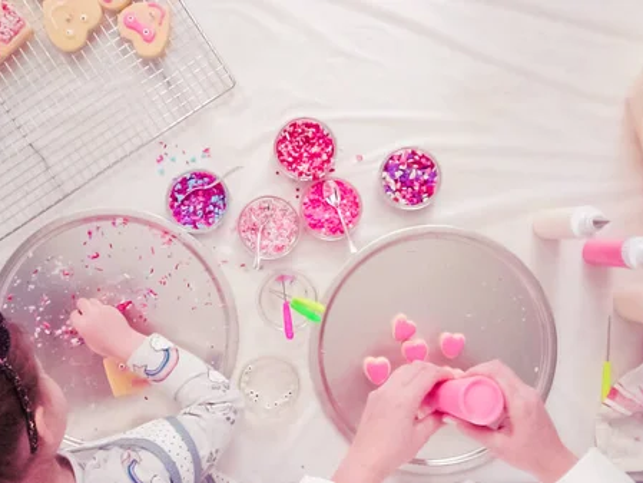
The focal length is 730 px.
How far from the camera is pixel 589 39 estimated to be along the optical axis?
125 centimetres

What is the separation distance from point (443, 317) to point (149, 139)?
0.55 meters

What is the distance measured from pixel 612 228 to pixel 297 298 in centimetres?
54

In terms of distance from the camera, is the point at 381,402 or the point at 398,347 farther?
the point at 398,347

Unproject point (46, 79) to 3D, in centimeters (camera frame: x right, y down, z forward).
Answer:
(-44, -26, 117)

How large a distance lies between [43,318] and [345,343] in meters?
0.48

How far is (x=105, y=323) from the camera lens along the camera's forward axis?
1.12 meters

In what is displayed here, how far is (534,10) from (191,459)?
91 centimetres

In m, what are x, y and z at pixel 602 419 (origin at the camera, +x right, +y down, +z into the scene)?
(0.46, 0.29, 1.20)

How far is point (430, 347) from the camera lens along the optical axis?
3.86 feet

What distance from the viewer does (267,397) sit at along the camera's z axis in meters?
1.18

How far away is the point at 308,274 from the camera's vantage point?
3.91ft

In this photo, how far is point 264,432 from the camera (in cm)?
117

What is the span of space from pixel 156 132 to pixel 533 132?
2.04 feet

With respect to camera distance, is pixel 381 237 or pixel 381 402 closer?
pixel 381 402

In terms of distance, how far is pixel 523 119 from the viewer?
4.05 feet

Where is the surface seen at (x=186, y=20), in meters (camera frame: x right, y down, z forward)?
(-0.22, -0.36, 1.19)

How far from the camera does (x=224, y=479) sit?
1141mm

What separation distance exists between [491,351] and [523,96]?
43 centimetres

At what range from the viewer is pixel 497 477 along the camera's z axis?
3.95ft
